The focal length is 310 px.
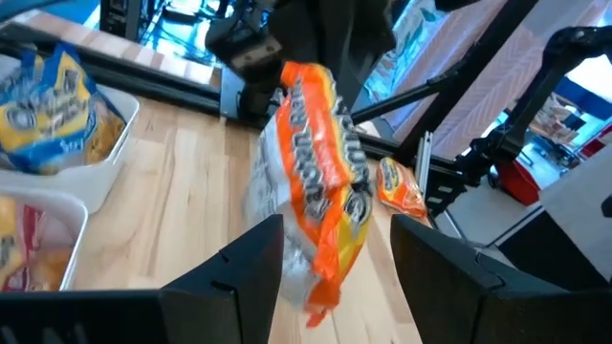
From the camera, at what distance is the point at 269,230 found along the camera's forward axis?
0.09m

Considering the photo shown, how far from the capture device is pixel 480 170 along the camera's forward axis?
0.85 meters

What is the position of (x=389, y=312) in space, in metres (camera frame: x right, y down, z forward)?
(0.110, 0.188, 0.419)

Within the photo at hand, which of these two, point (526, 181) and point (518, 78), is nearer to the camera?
point (518, 78)

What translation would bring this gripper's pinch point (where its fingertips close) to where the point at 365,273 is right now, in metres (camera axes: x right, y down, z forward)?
(0.073, 0.126, 0.344)

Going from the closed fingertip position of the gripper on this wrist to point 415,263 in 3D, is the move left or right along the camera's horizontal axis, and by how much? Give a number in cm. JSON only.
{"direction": "right", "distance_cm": 2.0}

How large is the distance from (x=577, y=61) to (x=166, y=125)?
833mm

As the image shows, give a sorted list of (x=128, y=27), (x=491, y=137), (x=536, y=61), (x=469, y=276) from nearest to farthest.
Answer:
(x=469, y=276) → (x=491, y=137) → (x=128, y=27) → (x=536, y=61)

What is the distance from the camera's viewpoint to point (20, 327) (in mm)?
35

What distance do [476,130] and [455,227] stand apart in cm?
89.8

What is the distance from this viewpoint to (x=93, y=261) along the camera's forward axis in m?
0.30

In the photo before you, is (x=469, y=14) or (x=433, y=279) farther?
(x=469, y=14)

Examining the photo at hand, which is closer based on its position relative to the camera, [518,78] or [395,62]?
[518,78]

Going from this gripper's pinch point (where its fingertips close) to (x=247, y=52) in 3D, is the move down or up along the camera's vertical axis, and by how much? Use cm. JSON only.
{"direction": "up", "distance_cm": 10.8}

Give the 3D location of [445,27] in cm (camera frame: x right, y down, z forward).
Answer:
(146.3, -158.7, 329.5)

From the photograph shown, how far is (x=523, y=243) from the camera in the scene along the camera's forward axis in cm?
239.3

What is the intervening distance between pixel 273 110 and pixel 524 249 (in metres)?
2.57

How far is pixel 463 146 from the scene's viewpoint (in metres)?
2.90

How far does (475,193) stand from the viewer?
3357mm

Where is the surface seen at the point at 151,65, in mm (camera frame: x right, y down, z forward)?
(-308, -215, 602)

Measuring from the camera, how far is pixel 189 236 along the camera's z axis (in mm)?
374

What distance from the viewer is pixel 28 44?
459 mm

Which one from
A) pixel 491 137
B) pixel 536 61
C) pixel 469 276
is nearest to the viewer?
pixel 469 276

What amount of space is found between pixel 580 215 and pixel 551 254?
33.8cm

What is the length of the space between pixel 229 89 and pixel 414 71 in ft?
11.39

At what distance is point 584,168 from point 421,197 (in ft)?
7.21

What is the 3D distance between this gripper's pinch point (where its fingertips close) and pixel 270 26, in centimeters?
16.0
